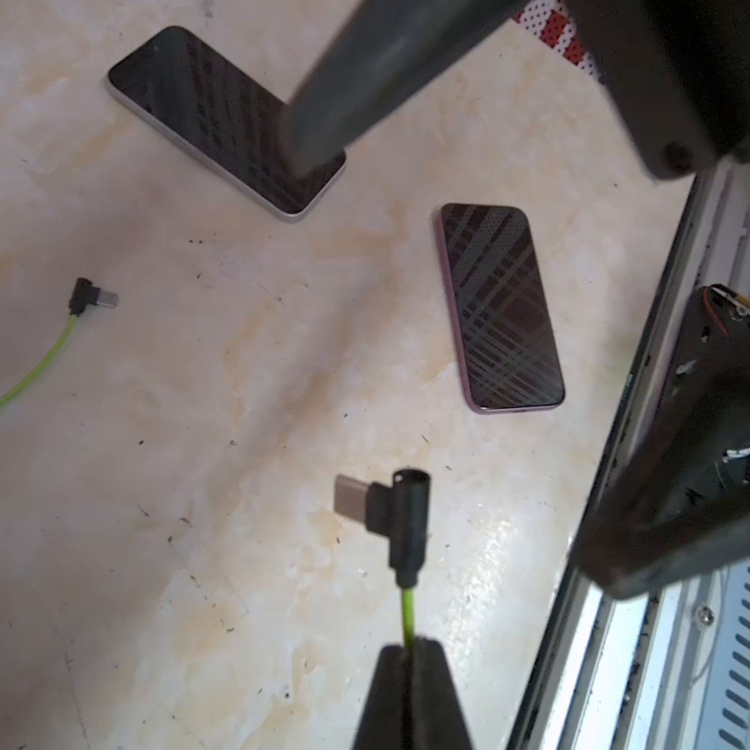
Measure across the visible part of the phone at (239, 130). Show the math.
True size ≈ 15.1 cm
Edge pixels: (134, 51), (321, 192)
Apparent size = √((321 − 134)² + (192 − 51)²) = 234 px
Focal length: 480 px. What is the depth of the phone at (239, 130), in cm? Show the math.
Distance = focal length × true size / apparent size = 480 × 15.1 / 234 = 31.0 cm
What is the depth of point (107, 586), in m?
0.227
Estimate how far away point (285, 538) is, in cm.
25.4
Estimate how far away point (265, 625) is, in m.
0.239
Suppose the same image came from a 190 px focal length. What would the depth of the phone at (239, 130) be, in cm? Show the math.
Distance = focal length × true size / apparent size = 190 × 15.1 / 234 = 12.3 cm
